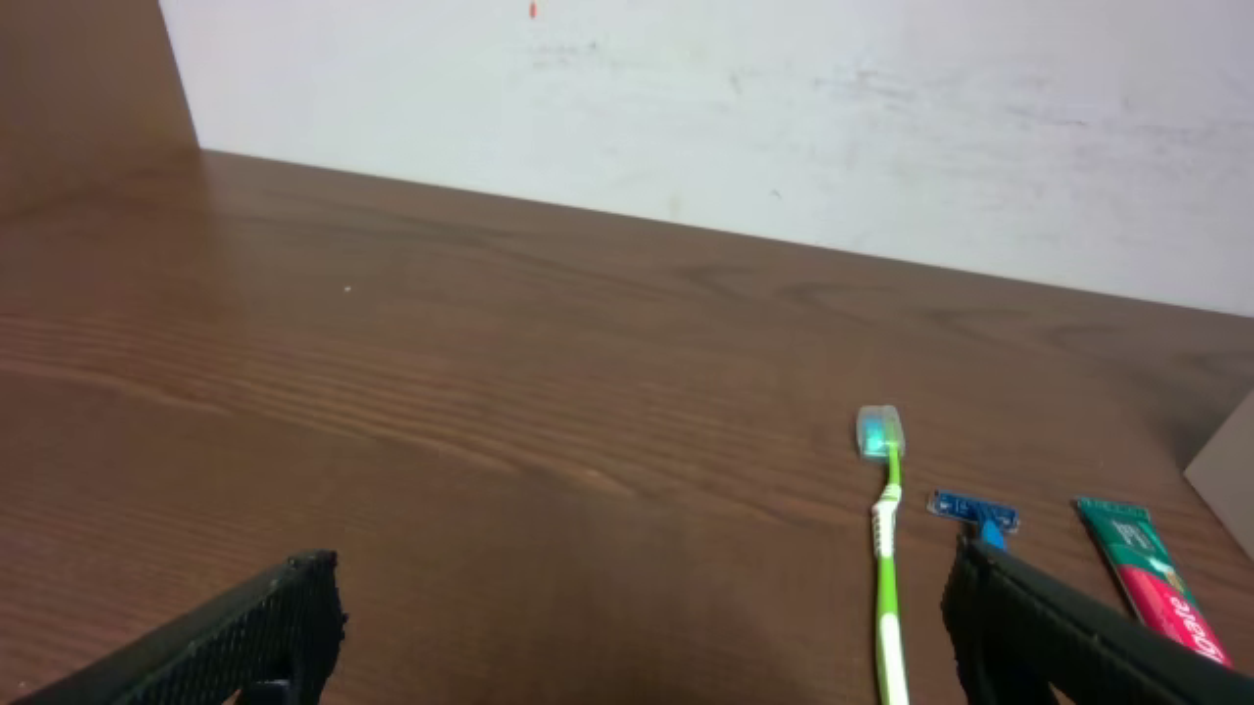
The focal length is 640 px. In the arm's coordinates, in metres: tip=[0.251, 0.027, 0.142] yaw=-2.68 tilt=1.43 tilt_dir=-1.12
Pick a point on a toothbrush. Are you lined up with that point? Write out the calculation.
Toothbrush: pixel (882, 437)
Spot straight below the gripper: below the image
Gap right in the image ≈ 0.158 m
Gap up in the image ≈ 0.210 m
Image right, in the arm's axes = (cos(yaw), sin(yaw)) = (cos(-2.68), sin(-2.68)) = (-0.895, -0.445)
Image up, in the arm's axes = (-sin(yaw), cos(yaw)) = (0.445, -0.895)
Move = gap right · image right + gap up · image up = 0.158 · (-0.895, -0.445) + 0.210 · (0.445, -0.895) = (-0.048, -0.258) m
Goal = tip + move = (0.251, 0.027) + (-0.048, -0.258) = (0.203, -0.231) m
Length of the move = √((-0.048)² + (-0.258)²) = 0.262 m
Lined up (within 0.02 m)? 0.262 ≥ 0.02, so no
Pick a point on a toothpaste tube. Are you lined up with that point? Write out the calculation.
Toothpaste tube: pixel (1157, 590)
Spot straight below the gripper: below the image
Gap right in the image ≈ 0.250 m
Gap up in the image ≈ 0.114 m
Image right, in the arm's axes = (cos(yaw), sin(yaw)) = (cos(-2.68), sin(-2.68)) = (-0.895, -0.445)
Image up, in the arm's axes = (-sin(yaw), cos(yaw)) = (0.445, -0.895)
Move = gap right · image right + gap up · image up = 0.250 · (-0.895, -0.445) + 0.114 · (0.445, -0.895) = (-0.173, -0.213) m
Goal = tip + move = (0.251, 0.027) + (-0.173, -0.213) = (0.078, -0.186) m
Length of the move = √((-0.173)² + (-0.213)²) = 0.274 m
Lined up (within 0.02 m)? 0.274 ≥ 0.02, so no
